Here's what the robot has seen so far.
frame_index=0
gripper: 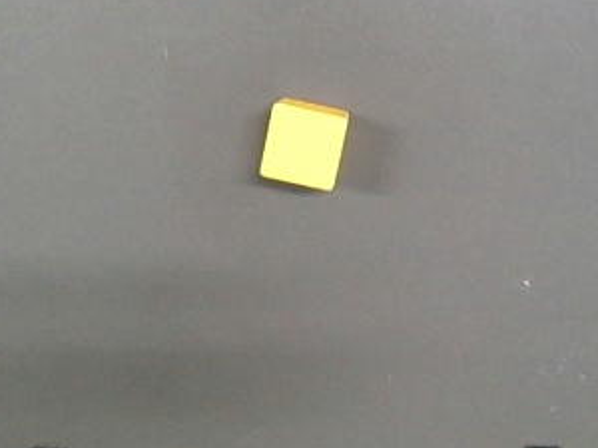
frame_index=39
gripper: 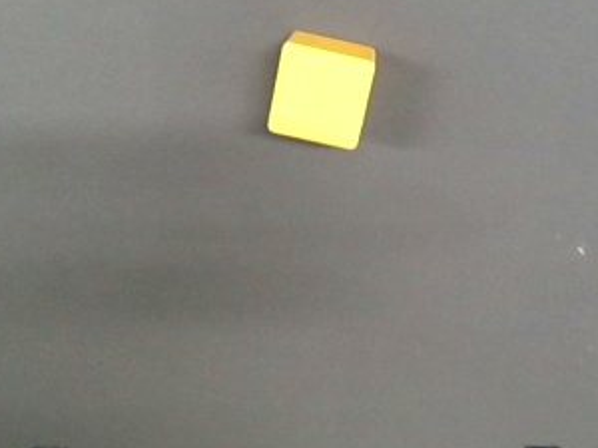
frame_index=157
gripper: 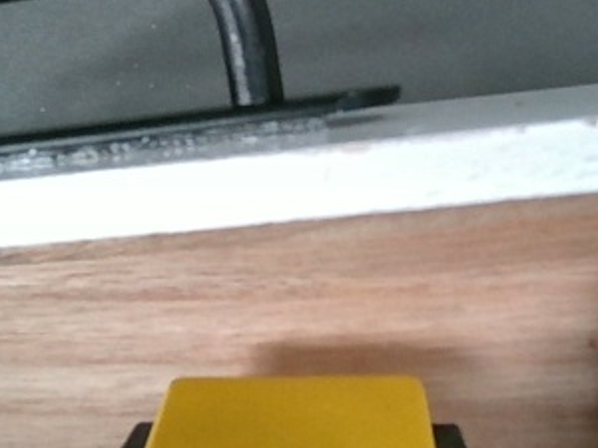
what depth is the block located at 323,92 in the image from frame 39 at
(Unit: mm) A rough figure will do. I'd estimate 407 mm.
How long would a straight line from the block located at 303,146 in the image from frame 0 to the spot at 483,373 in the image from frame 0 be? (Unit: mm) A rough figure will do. Close to 224 mm.
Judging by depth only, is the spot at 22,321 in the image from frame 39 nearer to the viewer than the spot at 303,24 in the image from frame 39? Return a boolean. false
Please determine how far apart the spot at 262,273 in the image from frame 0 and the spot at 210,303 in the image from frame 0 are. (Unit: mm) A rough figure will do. Around 46 mm.
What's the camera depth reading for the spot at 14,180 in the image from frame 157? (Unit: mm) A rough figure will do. That's 100 mm.
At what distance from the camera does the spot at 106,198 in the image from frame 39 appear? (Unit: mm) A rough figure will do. Estimated at 494 mm.
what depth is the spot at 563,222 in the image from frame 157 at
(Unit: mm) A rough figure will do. Roughly 155 mm.
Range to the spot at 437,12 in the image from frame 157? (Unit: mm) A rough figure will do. Close to 258 mm.
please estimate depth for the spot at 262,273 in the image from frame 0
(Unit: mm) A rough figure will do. I'd say 576 mm.
